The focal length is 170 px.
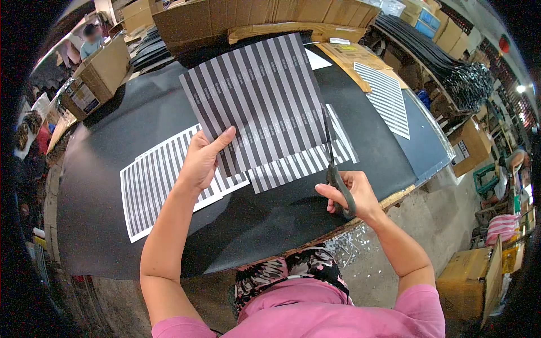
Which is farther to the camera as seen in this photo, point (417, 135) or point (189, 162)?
point (417, 135)

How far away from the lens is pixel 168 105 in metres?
0.436

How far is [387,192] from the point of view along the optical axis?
13.78 inches

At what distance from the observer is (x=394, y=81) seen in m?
0.539

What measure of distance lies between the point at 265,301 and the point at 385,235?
0.317 m

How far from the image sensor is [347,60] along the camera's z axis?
1.922 feet

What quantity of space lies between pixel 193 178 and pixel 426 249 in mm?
1608

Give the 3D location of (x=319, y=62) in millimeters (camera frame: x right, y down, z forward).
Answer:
(142, -379, 536)

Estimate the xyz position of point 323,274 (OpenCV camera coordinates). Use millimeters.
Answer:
(130, 327, 439)

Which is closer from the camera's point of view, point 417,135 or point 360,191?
point 360,191

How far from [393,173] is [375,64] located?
0.537 m

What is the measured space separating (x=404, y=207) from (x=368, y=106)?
3.623 feet

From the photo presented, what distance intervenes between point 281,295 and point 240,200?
26.6 cm

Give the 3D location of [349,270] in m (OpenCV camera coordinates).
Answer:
(0.452, 0.679, 0.924)

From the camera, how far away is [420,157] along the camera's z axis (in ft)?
1.299

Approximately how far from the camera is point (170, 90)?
46.2cm

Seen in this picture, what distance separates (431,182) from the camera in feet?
3.896

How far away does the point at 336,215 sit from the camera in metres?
0.327

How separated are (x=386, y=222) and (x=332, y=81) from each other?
1.496ft

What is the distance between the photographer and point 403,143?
1.350 ft

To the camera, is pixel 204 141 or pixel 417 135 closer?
pixel 204 141
